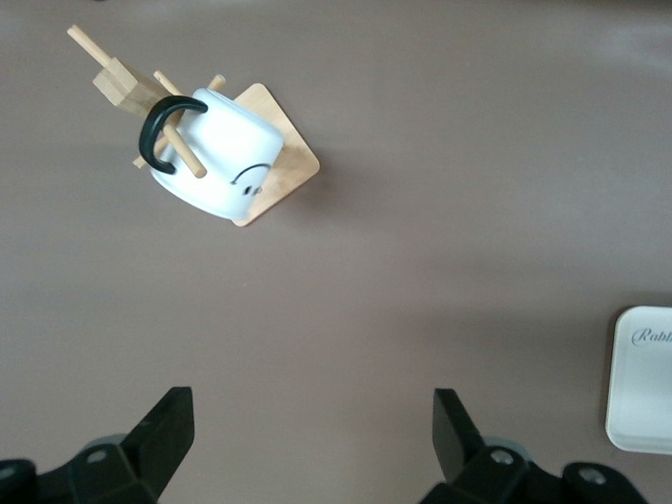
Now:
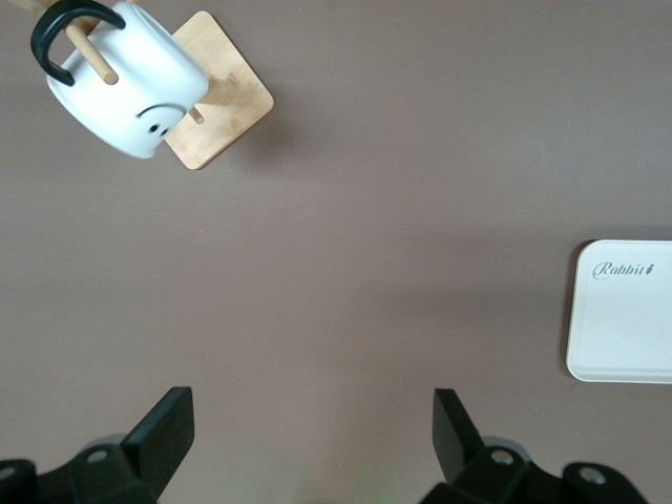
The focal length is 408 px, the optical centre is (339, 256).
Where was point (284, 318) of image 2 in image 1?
[320, 371]
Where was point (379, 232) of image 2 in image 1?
[416, 290]
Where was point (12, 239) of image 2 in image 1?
[69, 285]
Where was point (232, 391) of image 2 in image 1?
[266, 440]
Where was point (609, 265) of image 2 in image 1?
[648, 331]
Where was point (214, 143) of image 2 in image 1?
[262, 202]
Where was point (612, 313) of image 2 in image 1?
[654, 380]
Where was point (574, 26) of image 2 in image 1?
[609, 101]
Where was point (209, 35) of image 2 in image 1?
[263, 104]
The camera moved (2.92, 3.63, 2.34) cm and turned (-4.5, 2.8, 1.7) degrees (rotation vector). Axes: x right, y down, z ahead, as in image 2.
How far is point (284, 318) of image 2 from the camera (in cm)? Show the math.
Same point in image 1: (320, 371)
Lens distortion: small
Without the rotation = (320, 371) rotated by (4.5, -2.8, -1.7) degrees = (303, 338)
Shift in y = 338 - 318 = 20 px
Pixels from centre = 338 - 256 = 82 px
Depth = (focal length · move down - pixels from centre · move ahead) / shift = (408 · 3.63 - 82 · 2.34) / 20 = (1481.04 - 191.88) / 20 = 1289.16 / 20 = 64.5 cm
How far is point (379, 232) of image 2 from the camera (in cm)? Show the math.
Same point in image 1: (416, 290)
Lens distortion: small
Without the rotation = (416, 290) rotated by (4.5, -2.8, -1.7) degrees = (396, 256)
Shift in y = 256 - 232 = 24 px
Pixels from centre = 256 - 256 = 0 px
Depth = (focal length · move down - pixels from centre · move ahead) / shift = (408 · 3.63 - 0 · 2.34) / 24 = (1481.04 - 0) / 24 = 1481.04 / 24 = 61.7 cm
